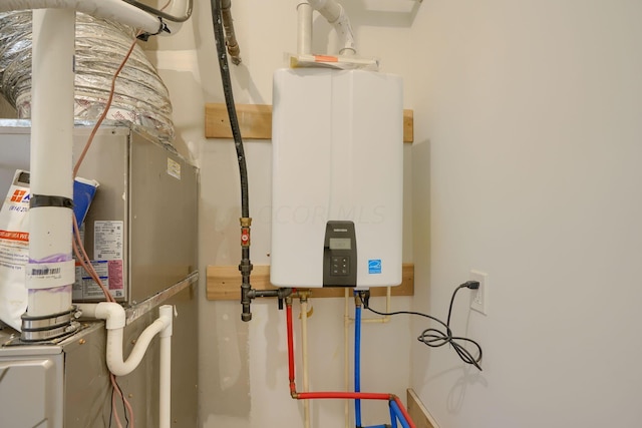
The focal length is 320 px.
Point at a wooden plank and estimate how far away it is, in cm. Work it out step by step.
Position in the image: (263, 121)
Edge pixels: (205, 119), (413, 125)
Apparent span = √((413 - 205)² + (125 - 119)²) = 208 px
Real span ≈ 87.3 cm
Distance from the camera = focal length · real span / apparent span = 320 · 87.3 / 208 = 134.3 cm
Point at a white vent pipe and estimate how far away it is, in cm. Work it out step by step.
Position in the image: (50, 162)
Edge pixels: (44, 337), (53, 9)
Apparent span = √((53 - 44)² + (337 - 9)²) = 328 px
Real span ≈ 64.3 cm
Distance from the camera = focal length · real span / apparent span = 320 · 64.3 / 328 = 62.7 cm
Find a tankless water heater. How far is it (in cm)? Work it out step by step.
Position in the image: (336, 178)
Edge pixels: (336, 70), (336, 285)
Apparent span = 285 - 70 = 215 px
Real span ≈ 70.1 cm
Distance from the camera = focal length · real span / apparent span = 320 · 70.1 / 215 = 104.3 cm
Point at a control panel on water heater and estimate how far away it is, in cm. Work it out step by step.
Position in the image: (340, 255)
Edge pixels: (339, 286), (340, 222)
Apparent span = √((340 - 339)² + (286 - 222)²) = 64 px
Real span ≈ 20.6 cm
Distance from the camera = focal length · real span / apparent span = 320 · 20.6 / 64 = 103.0 cm
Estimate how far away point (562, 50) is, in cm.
75.2
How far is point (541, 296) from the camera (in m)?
0.796
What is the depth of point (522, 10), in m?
0.848
